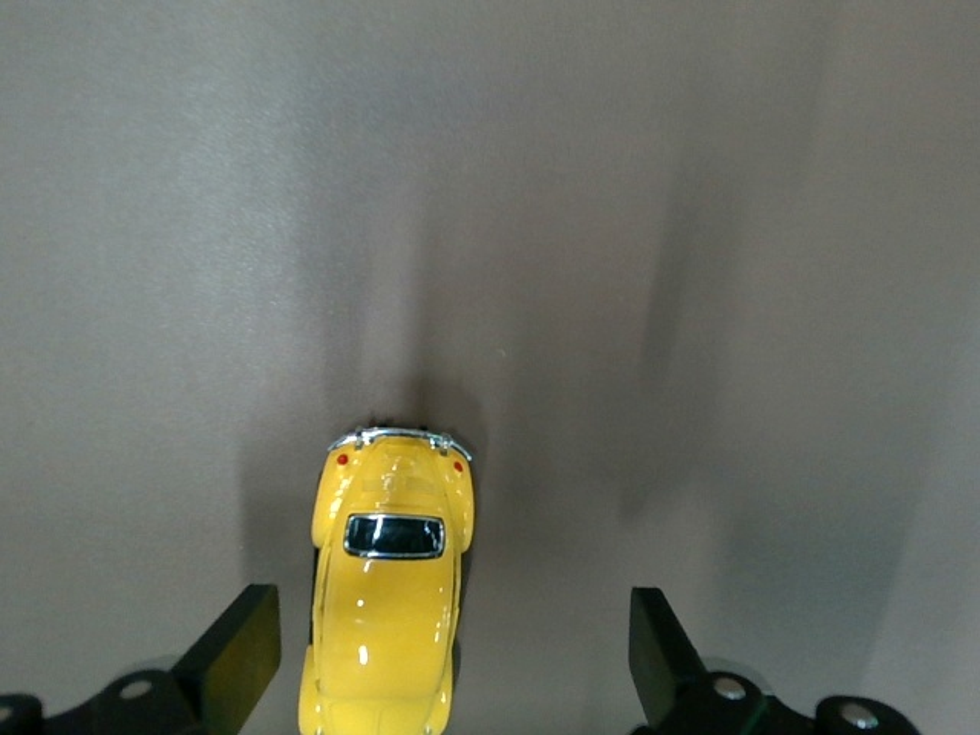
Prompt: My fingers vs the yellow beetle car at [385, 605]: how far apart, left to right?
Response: Left: 0.017 m

